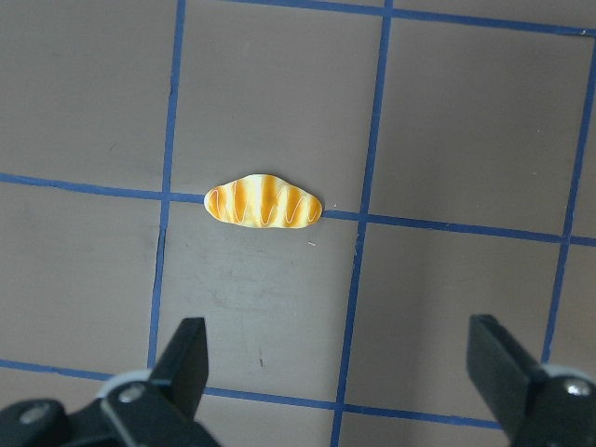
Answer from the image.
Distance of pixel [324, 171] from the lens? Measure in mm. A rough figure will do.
508

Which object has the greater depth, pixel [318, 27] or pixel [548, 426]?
pixel [318, 27]

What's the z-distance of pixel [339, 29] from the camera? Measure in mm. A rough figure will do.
492

